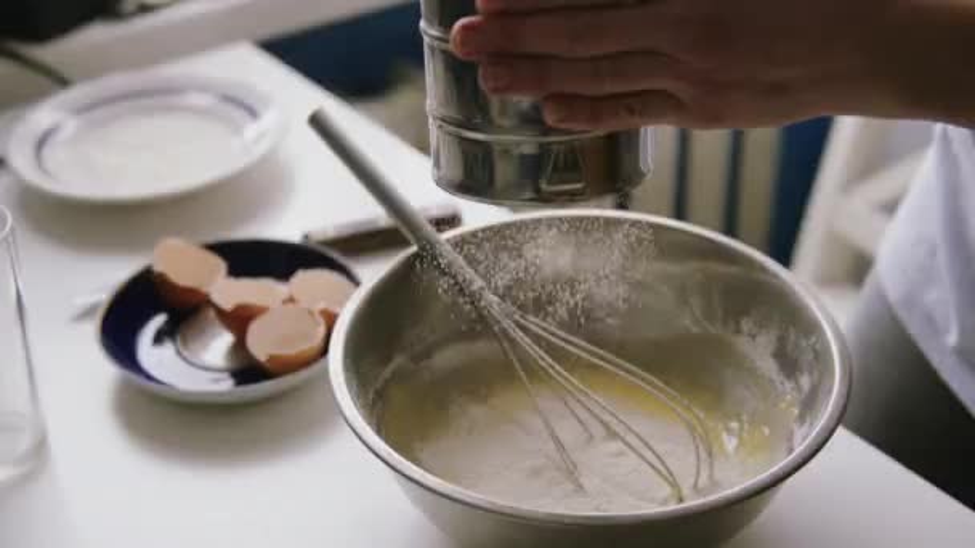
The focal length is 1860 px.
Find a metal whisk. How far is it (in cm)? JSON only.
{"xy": [534, 337], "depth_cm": 92.7}
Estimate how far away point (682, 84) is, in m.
0.763
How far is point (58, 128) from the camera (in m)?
1.204
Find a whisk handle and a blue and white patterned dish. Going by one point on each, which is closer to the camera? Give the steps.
Whisk handle: at (401, 210), depth ≈ 88.9 cm
Blue and white patterned dish: at (198, 334), depth ≈ 98.7 cm
Comparison: 88.9 < 98.7
Closer to the camera: whisk handle
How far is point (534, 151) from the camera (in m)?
0.741
